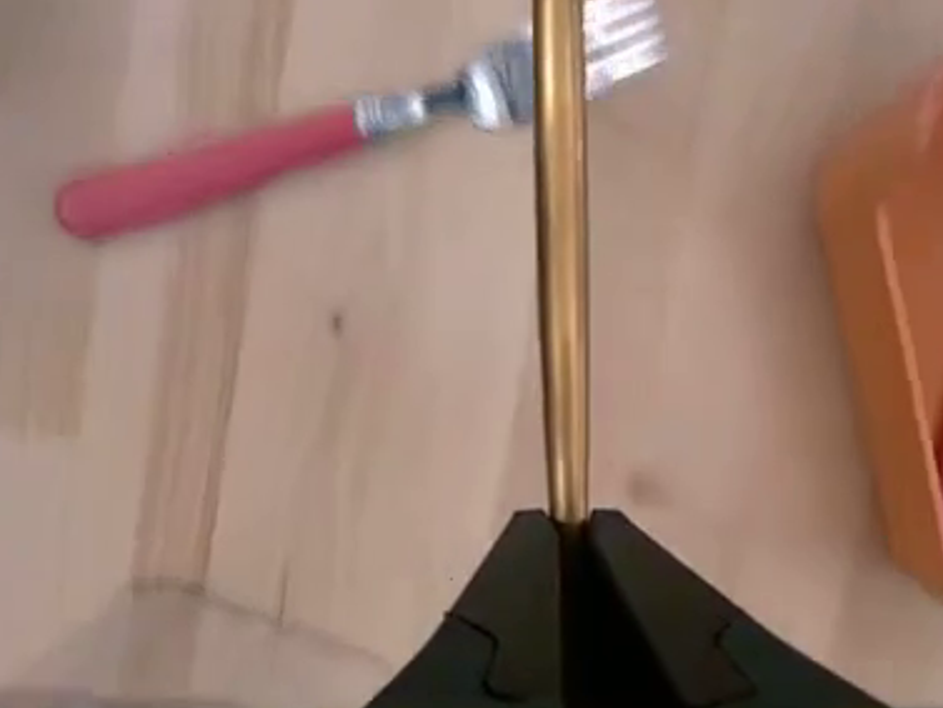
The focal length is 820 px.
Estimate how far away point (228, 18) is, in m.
0.253
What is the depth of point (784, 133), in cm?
28.6
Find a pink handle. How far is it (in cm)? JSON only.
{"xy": [128, 196], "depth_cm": 24.6}
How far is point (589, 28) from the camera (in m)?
0.268
